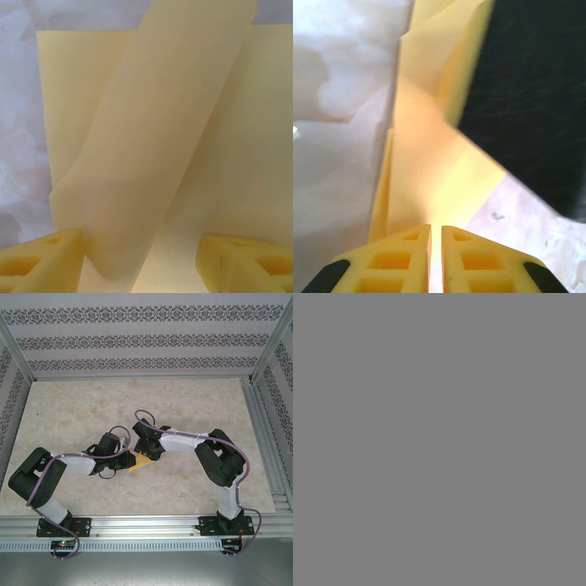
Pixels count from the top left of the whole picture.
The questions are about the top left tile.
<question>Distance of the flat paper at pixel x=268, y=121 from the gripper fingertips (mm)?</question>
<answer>roughly 61mm</answer>
